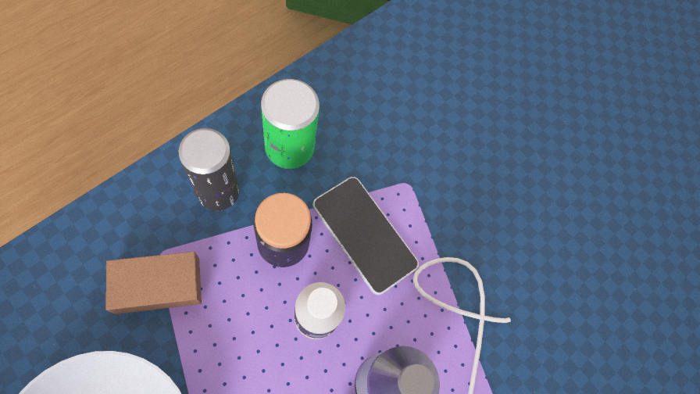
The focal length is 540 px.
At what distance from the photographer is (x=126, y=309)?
24.29 inches

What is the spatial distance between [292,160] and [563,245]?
0.378 meters

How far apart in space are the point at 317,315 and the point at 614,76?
0.602 m

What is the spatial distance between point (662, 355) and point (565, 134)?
318 millimetres

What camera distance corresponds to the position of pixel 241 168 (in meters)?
0.715

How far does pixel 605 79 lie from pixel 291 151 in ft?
1.650

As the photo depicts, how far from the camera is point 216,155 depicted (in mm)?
574

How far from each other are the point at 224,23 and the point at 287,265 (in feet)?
4.144

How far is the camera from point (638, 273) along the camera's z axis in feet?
2.387

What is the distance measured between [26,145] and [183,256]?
1.148 metres

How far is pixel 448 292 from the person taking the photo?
27.07 inches

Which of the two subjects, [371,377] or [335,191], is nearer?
[371,377]

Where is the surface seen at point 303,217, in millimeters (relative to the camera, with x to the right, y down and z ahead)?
(-50, 22, 590)

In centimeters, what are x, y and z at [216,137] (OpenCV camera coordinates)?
(-14.2, -6.4, 58.1)

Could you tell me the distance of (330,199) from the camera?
70.3 cm

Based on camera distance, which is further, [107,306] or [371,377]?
[107,306]

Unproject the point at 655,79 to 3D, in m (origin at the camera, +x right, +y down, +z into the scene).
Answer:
(0.471, -0.181, 0.838)

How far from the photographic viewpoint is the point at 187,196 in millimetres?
694

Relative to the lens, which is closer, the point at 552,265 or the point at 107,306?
the point at 107,306

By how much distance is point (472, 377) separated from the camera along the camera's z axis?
65.1 cm

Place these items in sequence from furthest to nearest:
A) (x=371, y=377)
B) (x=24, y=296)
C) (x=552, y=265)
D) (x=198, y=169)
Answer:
(x=552, y=265) > (x=24, y=296) > (x=198, y=169) > (x=371, y=377)

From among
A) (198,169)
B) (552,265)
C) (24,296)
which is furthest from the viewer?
(552,265)

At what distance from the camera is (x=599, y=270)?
723mm
